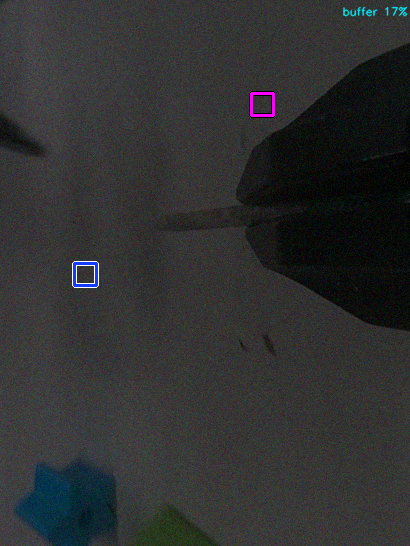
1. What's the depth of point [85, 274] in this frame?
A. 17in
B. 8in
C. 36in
B.
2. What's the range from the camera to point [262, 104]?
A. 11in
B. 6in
B.
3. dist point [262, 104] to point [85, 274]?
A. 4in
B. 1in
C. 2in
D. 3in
A.
